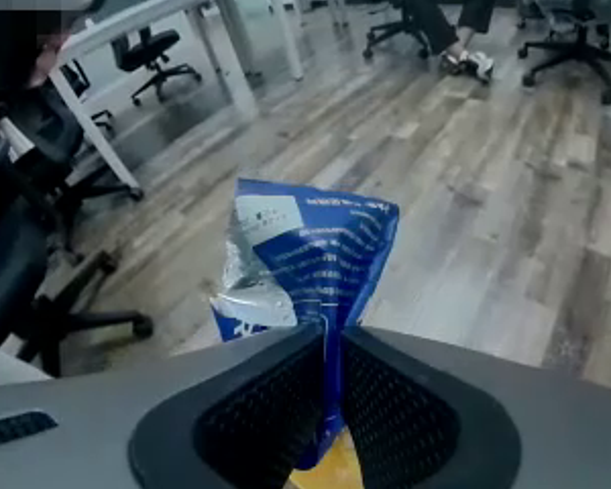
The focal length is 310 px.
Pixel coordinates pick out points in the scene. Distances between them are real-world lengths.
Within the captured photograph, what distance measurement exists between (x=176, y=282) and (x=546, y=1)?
1852mm

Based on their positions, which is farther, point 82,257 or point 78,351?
point 82,257

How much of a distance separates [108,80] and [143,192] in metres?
2.91

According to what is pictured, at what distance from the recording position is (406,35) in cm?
189.5

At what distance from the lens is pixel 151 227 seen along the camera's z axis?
48.35 inches

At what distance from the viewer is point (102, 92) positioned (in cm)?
313.8

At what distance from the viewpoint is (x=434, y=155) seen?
1034mm

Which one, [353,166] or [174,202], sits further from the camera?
[174,202]

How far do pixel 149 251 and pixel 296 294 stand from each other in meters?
1.18

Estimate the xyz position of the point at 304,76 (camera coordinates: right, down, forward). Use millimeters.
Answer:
(-21, -1092, 1823)

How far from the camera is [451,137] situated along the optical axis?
107.0 centimetres

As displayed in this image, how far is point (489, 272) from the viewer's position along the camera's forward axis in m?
0.72

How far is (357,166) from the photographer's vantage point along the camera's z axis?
3.670ft

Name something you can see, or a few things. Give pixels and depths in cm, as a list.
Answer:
- wrapper [302,247]: 11.8 cm

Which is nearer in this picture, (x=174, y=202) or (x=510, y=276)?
(x=510, y=276)

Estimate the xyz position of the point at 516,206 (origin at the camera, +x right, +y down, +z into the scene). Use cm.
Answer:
(62.9, -9.1, 80.4)

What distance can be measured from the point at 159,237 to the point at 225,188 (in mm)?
325

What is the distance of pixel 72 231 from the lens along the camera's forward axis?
4.263ft
